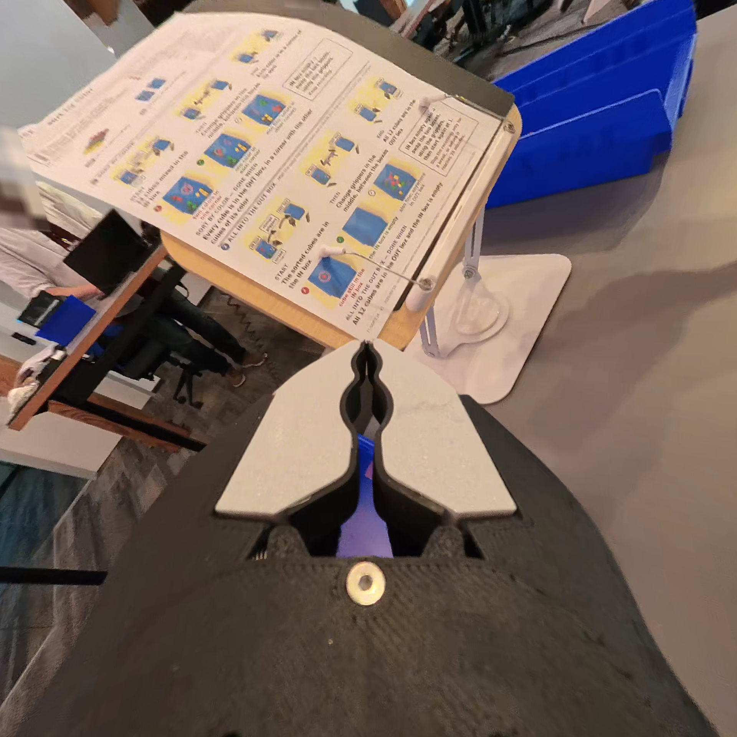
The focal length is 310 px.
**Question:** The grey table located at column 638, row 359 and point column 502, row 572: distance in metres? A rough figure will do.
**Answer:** Approximately 0.34m.

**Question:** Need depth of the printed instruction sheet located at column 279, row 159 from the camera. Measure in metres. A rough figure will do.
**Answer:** The camera is 0.28m from the printed instruction sheet located at column 279, row 159.

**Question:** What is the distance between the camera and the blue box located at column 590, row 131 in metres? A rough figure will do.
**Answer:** Looks like 0.37m.

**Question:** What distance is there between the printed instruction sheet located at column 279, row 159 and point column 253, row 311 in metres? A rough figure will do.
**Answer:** Around 3.01m, point to point.

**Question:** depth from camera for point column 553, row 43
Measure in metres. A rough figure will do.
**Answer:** 2.40m, roughly.

